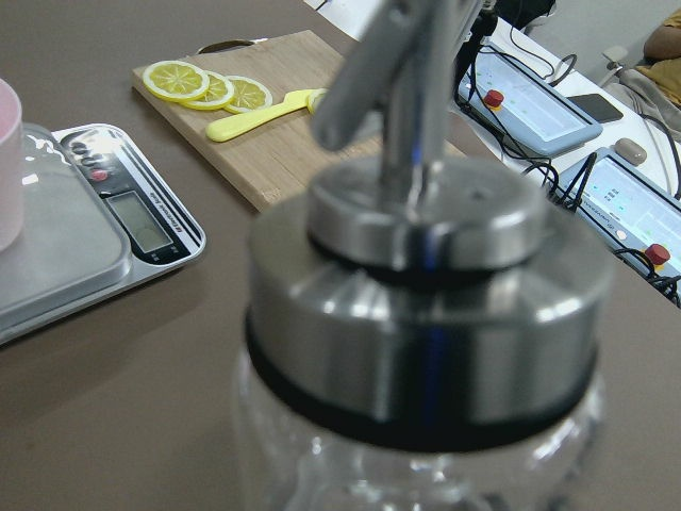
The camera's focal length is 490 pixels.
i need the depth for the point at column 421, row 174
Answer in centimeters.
24.4cm

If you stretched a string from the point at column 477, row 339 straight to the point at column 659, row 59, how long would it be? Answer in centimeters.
188.1cm

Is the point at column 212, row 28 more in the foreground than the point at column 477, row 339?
no

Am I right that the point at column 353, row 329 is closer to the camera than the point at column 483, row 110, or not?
yes

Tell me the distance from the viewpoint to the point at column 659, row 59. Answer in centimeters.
165.7cm

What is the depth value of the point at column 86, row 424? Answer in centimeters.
27.3cm

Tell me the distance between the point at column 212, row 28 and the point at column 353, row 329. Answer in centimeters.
46.9cm

